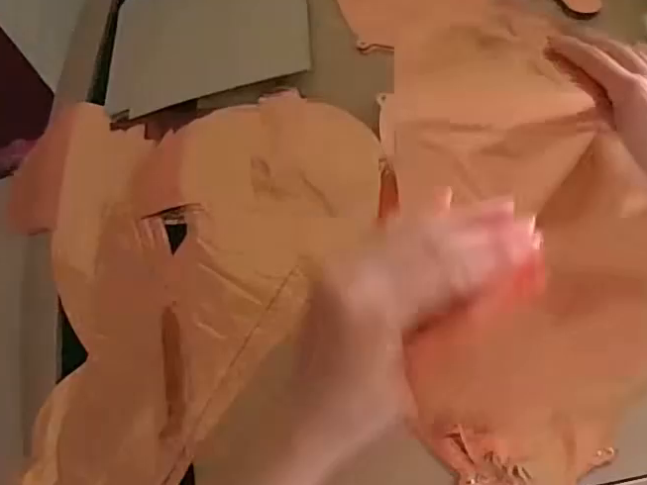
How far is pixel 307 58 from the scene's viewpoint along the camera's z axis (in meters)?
0.576

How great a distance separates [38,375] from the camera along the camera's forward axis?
0.529 m

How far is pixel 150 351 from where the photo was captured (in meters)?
0.515

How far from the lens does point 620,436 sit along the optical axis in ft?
1.294

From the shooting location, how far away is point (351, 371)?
0.786ft

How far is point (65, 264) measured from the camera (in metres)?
0.561
